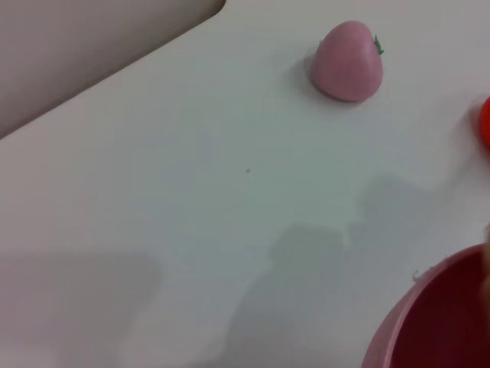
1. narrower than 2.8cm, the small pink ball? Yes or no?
no
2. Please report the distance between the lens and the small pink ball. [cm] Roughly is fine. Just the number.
38
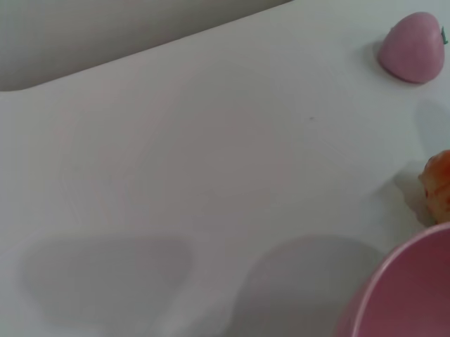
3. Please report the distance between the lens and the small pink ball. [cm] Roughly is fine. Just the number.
40
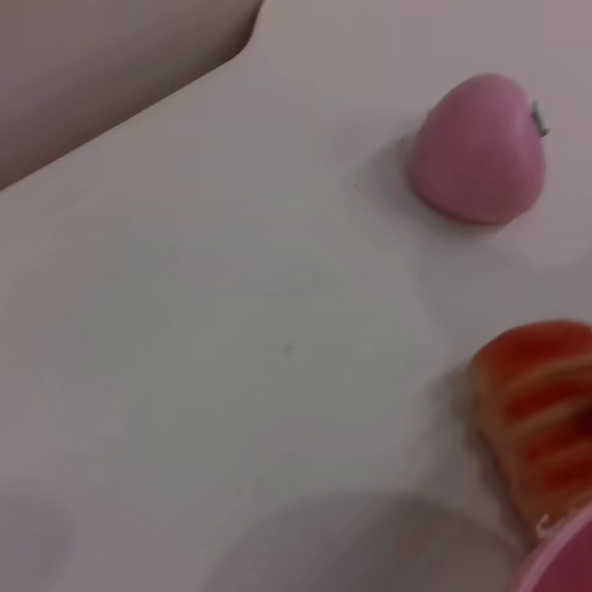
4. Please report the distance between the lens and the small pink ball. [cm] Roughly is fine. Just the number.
39
